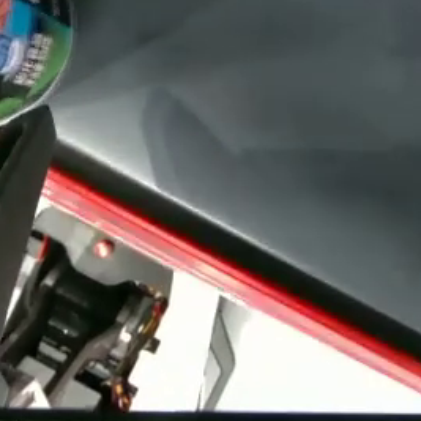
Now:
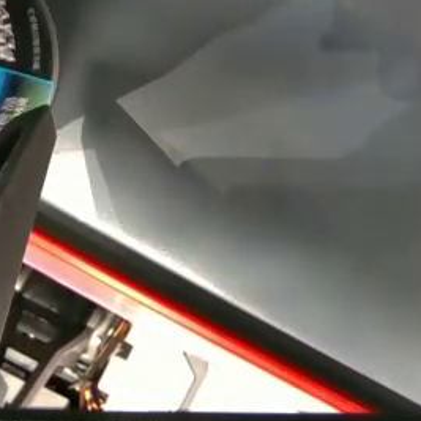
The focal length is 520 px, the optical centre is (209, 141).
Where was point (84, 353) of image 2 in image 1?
[114, 349]
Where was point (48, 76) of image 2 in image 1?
[67, 23]
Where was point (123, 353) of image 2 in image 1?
[152, 348]
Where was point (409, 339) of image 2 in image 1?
[380, 242]
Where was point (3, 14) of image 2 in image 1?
out of view
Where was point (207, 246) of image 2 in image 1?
[203, 164]
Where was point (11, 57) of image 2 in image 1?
out of view
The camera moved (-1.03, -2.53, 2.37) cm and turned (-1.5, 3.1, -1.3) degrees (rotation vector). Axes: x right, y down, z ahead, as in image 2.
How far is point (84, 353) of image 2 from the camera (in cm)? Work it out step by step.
In image 1: (114, 349)
Lens distortion: small
With the camera's turn undone = (114, 349) rotated by (1.5, -3.1, 1.3) degrees = (81, 333)
Disparity in y = 333 − 353 = -20 px
Pixels from centre = 333 − 141 = 192 px
Depth = (focal length × move down − pixels from centre × move ahead) ÷ disparity = (520 × (-2.53) − 192 × 2.37) ÷ (-20) = (-1315.6 − 455.04) ÷ (-20) = -1770.64 ÷ (-20) = 88.5 cm
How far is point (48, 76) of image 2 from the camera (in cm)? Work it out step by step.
In image 1: (67, 23)
Lens distortion: small
With the camera's turn undone = (67, 23) rotated by (1.5, -3.1, 1.3) degrees = (38, 3)
Disparity in y = 3 − 76 = -73 px
Pixels from centre = 3 − 141 = -138 px
Depth = (focal length × move down − pixels from centre × move ahead) ÷ disparity = (520 × (-2.53) − (-138) × 2.37) ÷ (-73) = (-1315.6 − (-327.06)) ÷ (-73) = -988.54 ÷ (-73) = 13.5 cm
